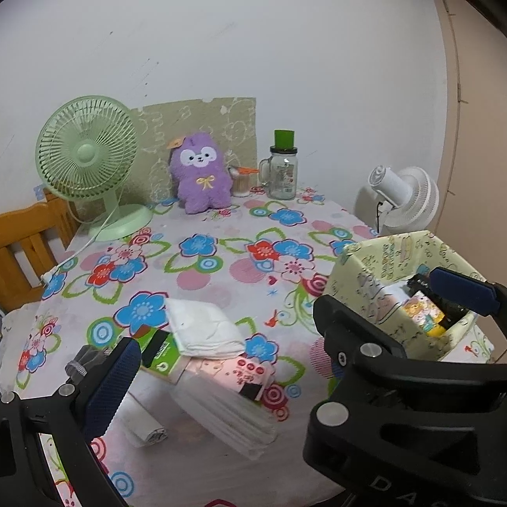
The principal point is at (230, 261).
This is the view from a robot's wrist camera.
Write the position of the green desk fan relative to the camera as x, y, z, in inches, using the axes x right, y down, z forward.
[-10.3, -8.8, 12.8]

